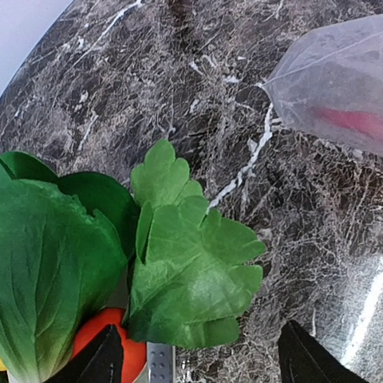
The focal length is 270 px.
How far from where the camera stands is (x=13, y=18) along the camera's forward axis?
309 mm

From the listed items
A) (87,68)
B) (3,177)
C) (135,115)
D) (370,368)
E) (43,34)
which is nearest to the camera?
(3,177)

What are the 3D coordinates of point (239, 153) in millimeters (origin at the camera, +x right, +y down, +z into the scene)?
(41, -32, 228)

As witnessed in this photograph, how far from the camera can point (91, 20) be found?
0.330 meters

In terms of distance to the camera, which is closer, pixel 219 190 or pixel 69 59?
pixel 219 190

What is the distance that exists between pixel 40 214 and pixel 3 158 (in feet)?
0.215

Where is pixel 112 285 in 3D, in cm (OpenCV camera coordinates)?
(-3.9, 4.6, 12.6)

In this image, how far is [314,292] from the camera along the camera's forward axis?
0.608 feet

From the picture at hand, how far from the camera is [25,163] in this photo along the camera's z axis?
0.428 ft

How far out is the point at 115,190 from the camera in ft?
0.440

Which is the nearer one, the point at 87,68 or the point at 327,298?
the point at 327,298

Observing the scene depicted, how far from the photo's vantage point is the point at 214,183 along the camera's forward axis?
0.225m

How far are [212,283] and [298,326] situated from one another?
0.039 metres

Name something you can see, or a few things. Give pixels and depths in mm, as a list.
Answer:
- green bok choy [35,255]: 97 mm

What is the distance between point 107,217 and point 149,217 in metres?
0.020

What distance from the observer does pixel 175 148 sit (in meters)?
0.241

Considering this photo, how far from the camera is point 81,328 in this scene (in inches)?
4.85

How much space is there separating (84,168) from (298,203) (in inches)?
7.84
